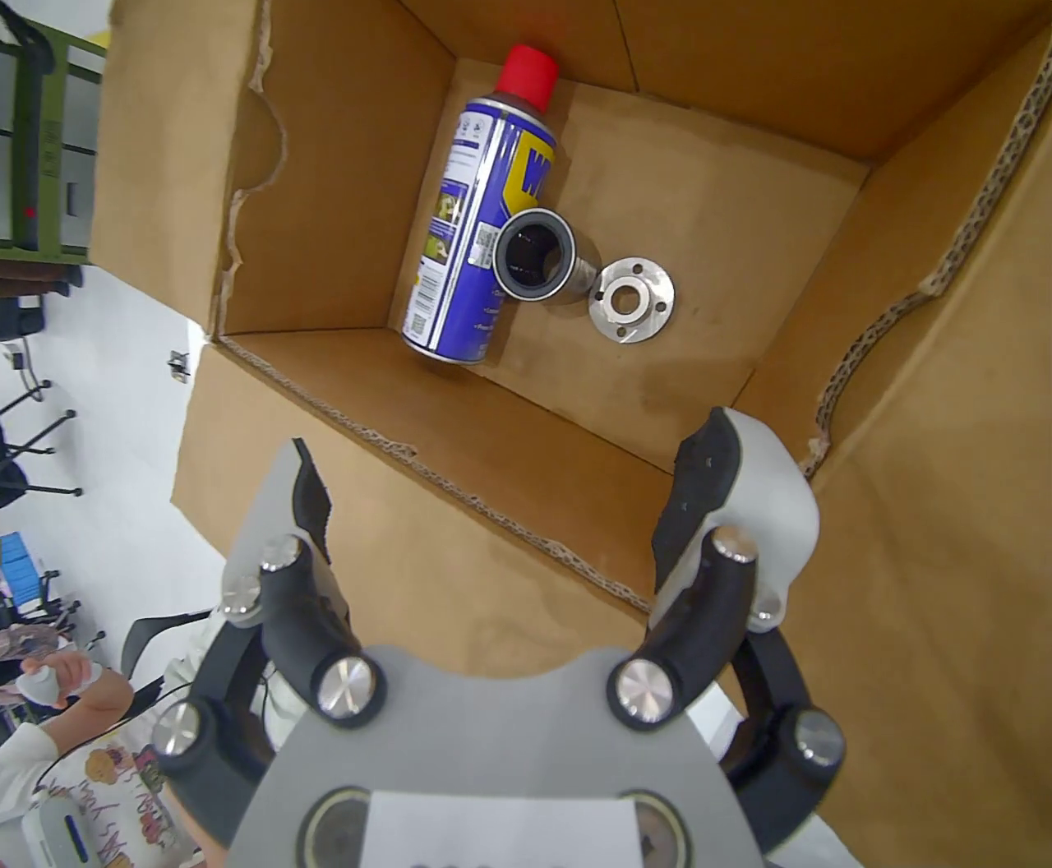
Tell me the distance between the round metal flange seen at x=631, y=298 and the short metal sleeve seen at x=537, y=260. Use inches. Reply in plain English.
The vector from the round metal flange to the short metal sleeve has a length of 2.8 in.
Tell me the distance between the open cardboard box seen at x=738, y=98 and the blue spray can seen at x=475, y=239. Use inches. Reply in plain English.
The vector from the open cardboard box to the blue spray can has a length of 6.7 in.
Wider than 1 in? I mean the round metal flange. (Y/N)
Y
